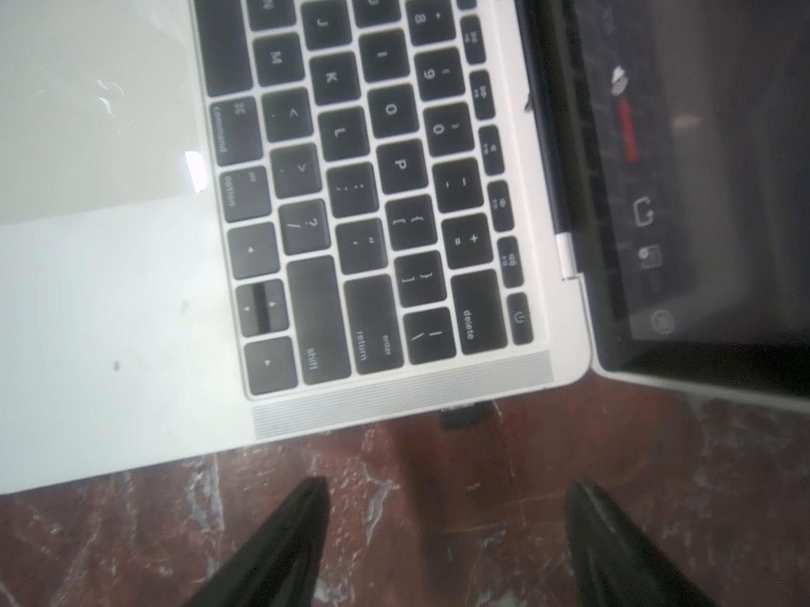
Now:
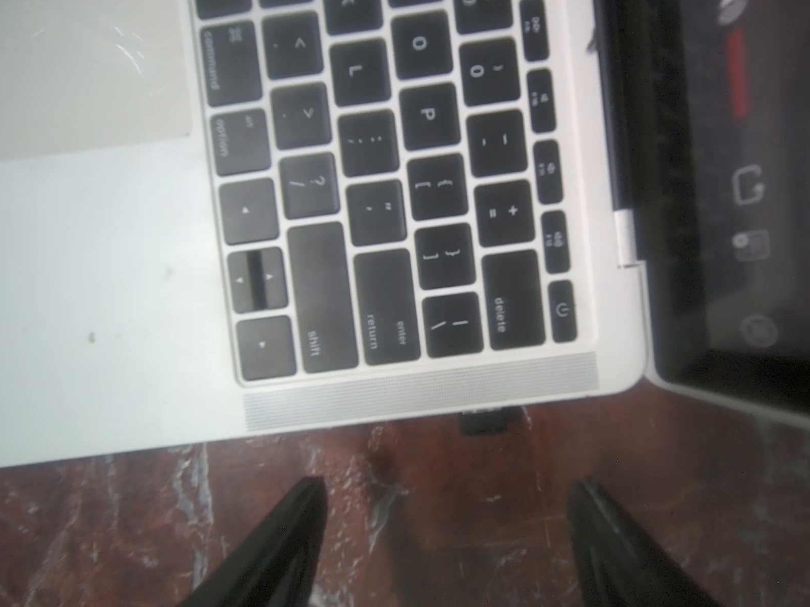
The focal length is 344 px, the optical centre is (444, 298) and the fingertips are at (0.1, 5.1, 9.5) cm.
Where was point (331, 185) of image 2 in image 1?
[323, 225]
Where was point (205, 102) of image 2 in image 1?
[214, 163]
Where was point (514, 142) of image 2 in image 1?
[472, 183]
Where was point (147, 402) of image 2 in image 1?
[165, 420]
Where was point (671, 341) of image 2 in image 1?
[610, 337]
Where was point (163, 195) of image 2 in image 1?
[178, 241]
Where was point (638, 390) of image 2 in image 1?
[587, 380]
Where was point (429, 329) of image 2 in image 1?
[409, 340]
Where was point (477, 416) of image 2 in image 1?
[454, 412]
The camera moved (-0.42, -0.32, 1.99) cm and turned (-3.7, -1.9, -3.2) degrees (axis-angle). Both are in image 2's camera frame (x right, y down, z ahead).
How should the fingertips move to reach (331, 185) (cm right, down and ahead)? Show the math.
Same point in image 1: (323, 225)
Lens distortion: small, but non-square pixels can throw off triangulation
Estimated depth ≈ 10.0 cm
Right of the camera ≈ -3.3 cm
Down from the camera ≈ -3.1 cm
From the fingertips = (right, down, depth) − fingertips = (-3.3, -3.1, 10.0) − (0.1, 5.1, 9.5) = (-3.4, -8.2, 0.5) cm
Between the fingers? no
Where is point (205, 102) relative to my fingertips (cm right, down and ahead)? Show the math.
Same point in image 1: (214, 163)
Lens distortion: small
Corrected for the turn = (214, 163) rotated by (3.7, 1.9, 3.2) degrees = (232, 127)
Disparity in x = 232 − 205 = 27 px
Pixels from centre = 232 − 444 = -212 px
Depth = (focal length × move right − pixels from centre × move ahead) / disparity = (344 × (-0.42) − (-212) × 1.99) / 27 = (-144.48 − (-421.88)) / 27 = 277.4 / 27 = 10.3 cm
Right of the camera ≈ -7.2 cm
Down from the camera ≈ -5.5 cm
From the fingertips = (right, down, depth) − fingertips = (-7.2, -5.5, 10.3) − (0.1, 5.1, 9.5) = (-7.3, -10.6, 0.8) cm
Between the fingers? no
